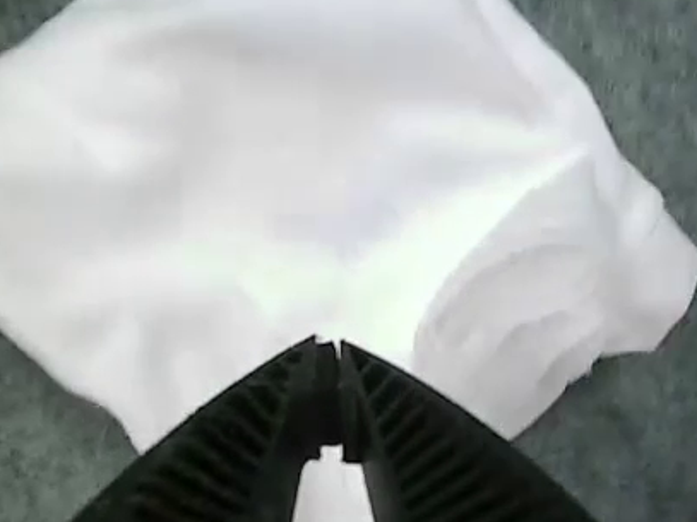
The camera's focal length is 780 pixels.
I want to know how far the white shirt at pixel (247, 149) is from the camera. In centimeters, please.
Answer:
20.8
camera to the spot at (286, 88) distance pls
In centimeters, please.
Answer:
20.8
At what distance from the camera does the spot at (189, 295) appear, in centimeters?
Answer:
20.7
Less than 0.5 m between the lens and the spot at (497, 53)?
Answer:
Yep
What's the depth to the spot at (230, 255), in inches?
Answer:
8.3
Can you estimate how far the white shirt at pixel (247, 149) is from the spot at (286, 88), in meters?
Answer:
0.020
